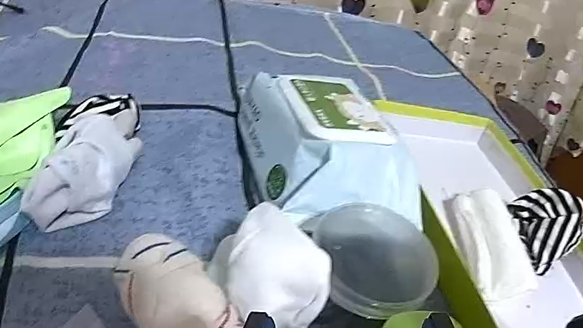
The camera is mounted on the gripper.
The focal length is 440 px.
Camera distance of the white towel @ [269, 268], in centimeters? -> 20.1 cm.
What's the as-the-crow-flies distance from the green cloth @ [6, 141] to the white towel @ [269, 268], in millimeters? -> 193 mm.
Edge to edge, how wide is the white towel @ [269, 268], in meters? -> 0.057 m.
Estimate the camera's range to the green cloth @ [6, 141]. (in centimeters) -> 21.7 cm.
